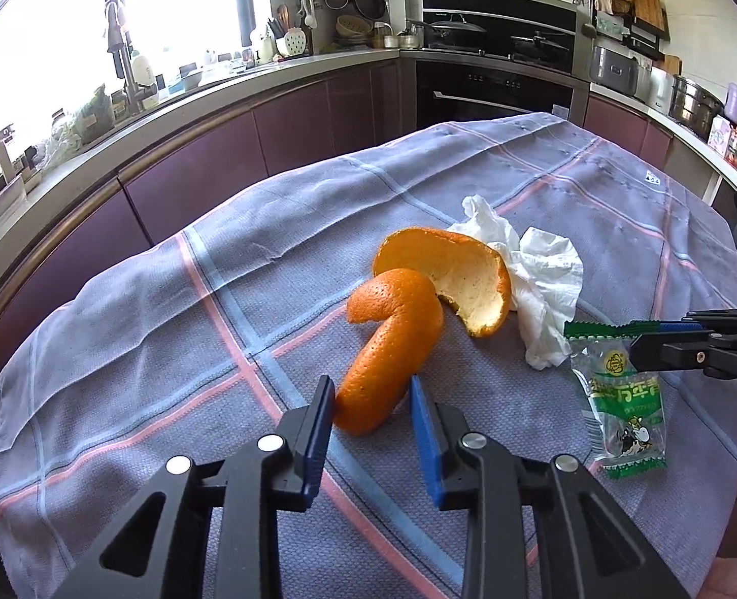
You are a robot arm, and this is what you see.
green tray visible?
No
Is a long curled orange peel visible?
Yes
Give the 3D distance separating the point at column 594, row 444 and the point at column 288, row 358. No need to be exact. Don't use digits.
Fifteen centimetres
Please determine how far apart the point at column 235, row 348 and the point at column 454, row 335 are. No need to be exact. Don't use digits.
Eleven centimetres
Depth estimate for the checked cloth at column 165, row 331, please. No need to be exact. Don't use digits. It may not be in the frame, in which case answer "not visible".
Sixteen centimetres
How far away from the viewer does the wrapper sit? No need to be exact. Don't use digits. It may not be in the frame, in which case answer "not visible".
Ten centimetres
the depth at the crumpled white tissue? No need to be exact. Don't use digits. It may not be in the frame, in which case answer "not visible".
Fifteen centimetres
